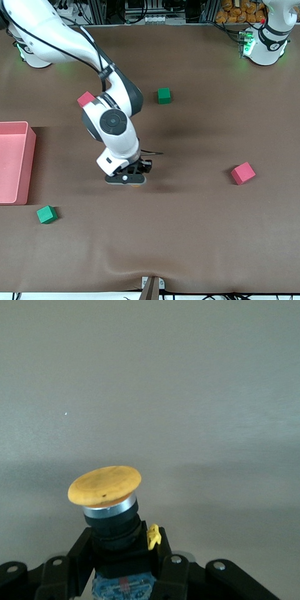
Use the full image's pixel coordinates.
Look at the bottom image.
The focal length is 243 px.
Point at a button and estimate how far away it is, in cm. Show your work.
Pixel: (104, 486)
Edge pixels: (69, 499), (140, 475)
Size in the image = sqrt((140 - 69)**2 + (499 - 475)**2) = 75 px
Physical size ~ 4.1 cm
Distance = focal length * physical size / size in the image = 243 * 4.1 / 75 = 13.3 cm
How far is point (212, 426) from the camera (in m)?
0.230
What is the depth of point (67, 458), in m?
0.242
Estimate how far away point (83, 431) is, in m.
0.240
